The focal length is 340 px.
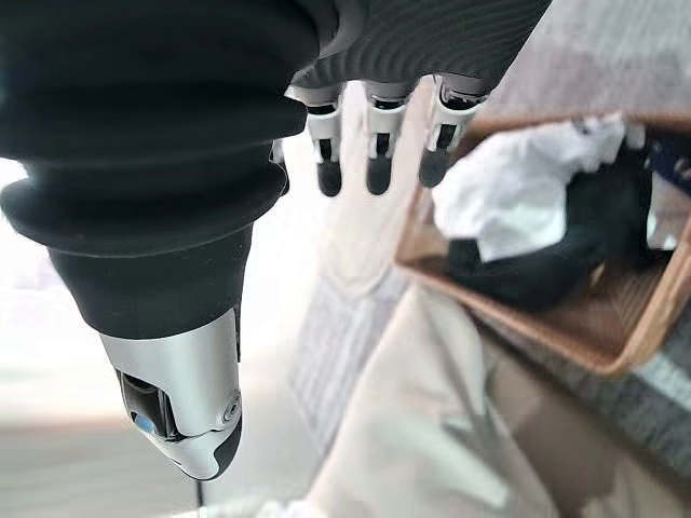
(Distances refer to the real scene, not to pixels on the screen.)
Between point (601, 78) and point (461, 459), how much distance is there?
2.196ft

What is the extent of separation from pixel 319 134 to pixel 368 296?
0.917 metres

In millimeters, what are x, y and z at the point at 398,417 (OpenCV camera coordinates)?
(85, 179, 423)

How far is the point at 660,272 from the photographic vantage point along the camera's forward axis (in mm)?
388

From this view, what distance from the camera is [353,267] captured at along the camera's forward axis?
3.693ft

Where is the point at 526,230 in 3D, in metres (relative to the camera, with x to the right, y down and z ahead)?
(0.238, -0.054, 0.413)

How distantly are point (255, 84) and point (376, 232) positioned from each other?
1008 millimetres

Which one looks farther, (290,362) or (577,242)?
(290,362)

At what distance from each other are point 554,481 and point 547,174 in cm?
34.1

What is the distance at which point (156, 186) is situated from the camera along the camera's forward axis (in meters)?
0.047

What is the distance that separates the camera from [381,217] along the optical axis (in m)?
1.033

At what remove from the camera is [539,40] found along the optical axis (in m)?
0.685

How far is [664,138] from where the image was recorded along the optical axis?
1.138 feet

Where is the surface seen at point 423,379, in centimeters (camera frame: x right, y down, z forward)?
(12.4, 14.1, 45.3)

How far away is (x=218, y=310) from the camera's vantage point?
0.065 metres

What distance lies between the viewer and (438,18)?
8.4 centimetres

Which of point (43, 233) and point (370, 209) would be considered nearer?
point (43, 233)

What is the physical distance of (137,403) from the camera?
0.068 m

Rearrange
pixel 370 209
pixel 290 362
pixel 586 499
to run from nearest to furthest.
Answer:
pixel 586 499
pixel 370 209
pixel 290 362

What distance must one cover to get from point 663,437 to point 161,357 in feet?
2.187

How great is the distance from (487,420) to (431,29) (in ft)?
1.465

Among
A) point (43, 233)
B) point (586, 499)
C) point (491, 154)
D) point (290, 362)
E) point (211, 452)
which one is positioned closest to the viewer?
point (43, 233)

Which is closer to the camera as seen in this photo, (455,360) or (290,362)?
(455,360)
